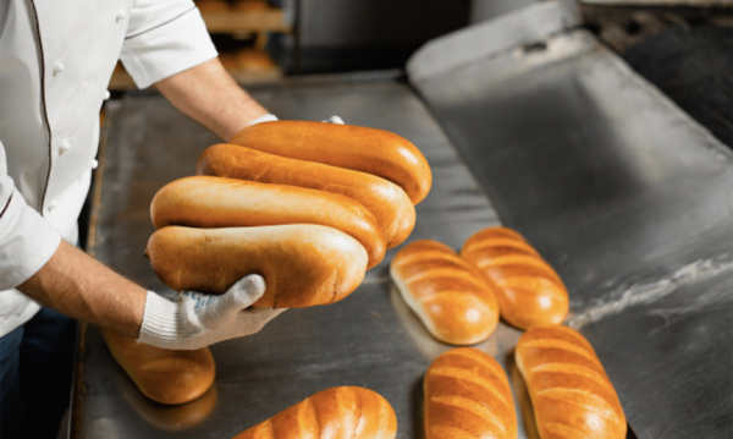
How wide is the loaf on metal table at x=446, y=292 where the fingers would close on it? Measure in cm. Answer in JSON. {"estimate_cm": 10.5}
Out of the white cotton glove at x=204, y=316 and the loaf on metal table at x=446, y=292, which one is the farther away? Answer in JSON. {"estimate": "loaf on metal table"}
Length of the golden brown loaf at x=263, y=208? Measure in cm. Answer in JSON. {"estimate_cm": 24.8}
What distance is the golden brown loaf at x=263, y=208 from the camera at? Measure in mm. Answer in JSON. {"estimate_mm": 1133}
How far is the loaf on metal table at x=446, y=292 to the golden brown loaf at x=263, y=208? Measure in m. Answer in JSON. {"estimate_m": 0.388}
